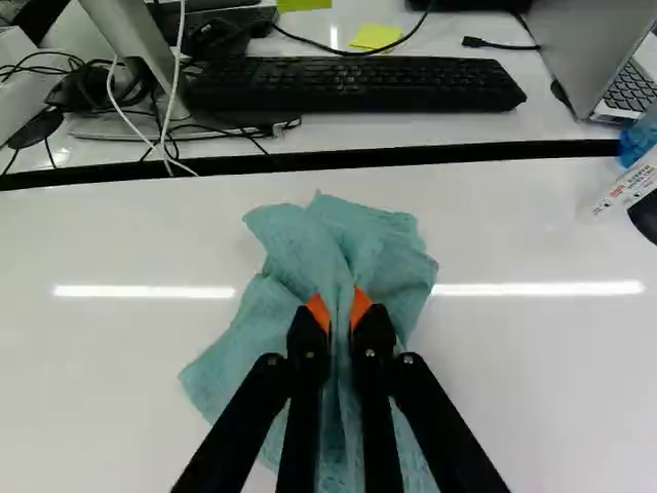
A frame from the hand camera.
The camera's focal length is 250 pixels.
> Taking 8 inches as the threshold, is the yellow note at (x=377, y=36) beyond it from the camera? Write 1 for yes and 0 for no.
1
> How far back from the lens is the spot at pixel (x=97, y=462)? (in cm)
16.9 centimeters
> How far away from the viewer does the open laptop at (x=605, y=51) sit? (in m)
0.259 meters
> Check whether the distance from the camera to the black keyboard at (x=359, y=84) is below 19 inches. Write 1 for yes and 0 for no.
1
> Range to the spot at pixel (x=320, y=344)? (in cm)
11.7 centimeters
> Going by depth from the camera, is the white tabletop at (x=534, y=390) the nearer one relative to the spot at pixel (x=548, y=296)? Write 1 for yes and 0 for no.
1
